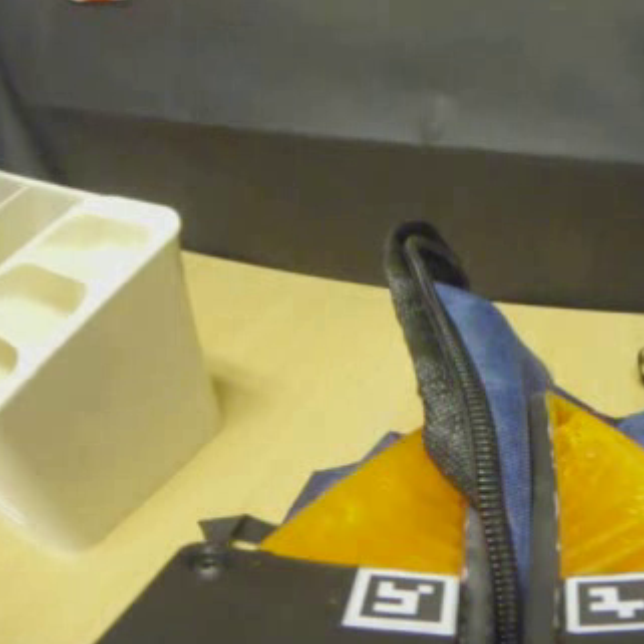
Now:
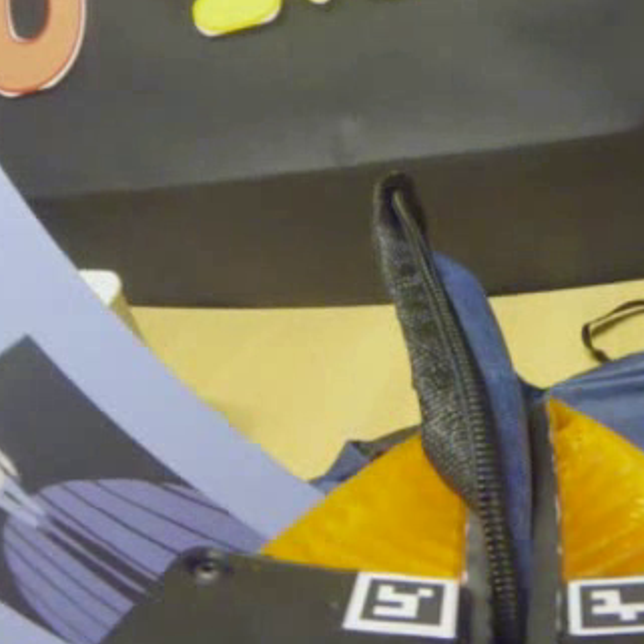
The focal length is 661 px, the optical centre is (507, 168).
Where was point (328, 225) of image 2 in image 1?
[398, 202]
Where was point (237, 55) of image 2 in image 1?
[338, 8]
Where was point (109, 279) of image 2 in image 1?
[165, 218]
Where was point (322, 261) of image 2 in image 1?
[370, 240]
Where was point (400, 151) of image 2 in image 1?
[492, 142]
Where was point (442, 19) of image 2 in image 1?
[566, 17]
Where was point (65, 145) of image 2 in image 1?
[126, 61]
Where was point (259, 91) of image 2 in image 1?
[353, 50]
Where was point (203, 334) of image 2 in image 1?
[232, 288]
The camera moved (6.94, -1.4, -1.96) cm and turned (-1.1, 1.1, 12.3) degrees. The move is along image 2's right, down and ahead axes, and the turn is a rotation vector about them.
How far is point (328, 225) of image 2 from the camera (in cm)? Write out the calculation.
Same point in image 1: (398, 202)
Lens distortion: too large to triangulate
Depth by eye ≈ 70.4 cm
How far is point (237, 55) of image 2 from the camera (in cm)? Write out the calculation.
Same point in image 1: (338, 8)
Lens distortion: too large to triangulate
Depth by eye ≈ 65.6 cm
